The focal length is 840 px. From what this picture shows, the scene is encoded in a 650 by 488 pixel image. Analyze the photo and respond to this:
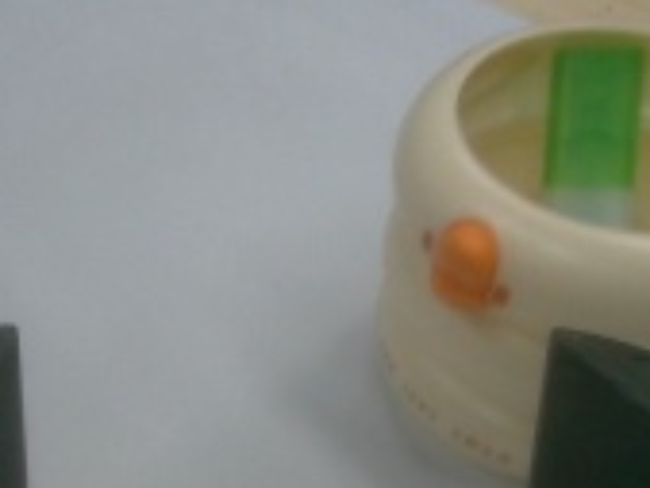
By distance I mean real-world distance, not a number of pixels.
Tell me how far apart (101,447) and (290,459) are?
6.0 cm

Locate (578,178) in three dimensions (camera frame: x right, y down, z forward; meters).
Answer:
(0.070, -0.018, 0.250)

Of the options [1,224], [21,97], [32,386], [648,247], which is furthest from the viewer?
[21,97]

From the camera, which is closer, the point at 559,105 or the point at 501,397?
the point at 501,397

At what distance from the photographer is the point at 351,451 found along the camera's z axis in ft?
0.86

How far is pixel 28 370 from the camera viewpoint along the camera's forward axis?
0.28 m

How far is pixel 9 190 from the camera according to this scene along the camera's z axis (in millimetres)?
338

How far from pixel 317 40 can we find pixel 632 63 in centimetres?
19.2

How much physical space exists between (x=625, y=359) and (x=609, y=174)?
0.17 meters

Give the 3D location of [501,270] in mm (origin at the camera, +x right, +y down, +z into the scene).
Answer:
(39, 6, 194)

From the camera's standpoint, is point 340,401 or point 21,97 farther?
point 21,97

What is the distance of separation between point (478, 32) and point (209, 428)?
24.5 cm

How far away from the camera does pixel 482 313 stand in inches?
8.16

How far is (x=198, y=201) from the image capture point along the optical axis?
0.34 m

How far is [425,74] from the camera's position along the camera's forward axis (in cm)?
39.4

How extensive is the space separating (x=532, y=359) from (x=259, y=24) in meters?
0.26

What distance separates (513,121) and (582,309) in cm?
7.5

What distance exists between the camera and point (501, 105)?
0.801 ft

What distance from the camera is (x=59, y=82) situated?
0.39 m

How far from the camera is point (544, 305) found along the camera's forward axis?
0.19 metres

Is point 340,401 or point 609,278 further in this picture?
point 340,401

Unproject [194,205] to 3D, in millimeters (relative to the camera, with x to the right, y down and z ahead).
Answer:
(-53, -15, 333)

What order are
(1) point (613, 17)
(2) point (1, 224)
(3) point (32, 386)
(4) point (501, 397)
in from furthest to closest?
(1) point (613, 17) → (2) point (1, 224) → (3) point (32, 386) → (4) point (501, 397)
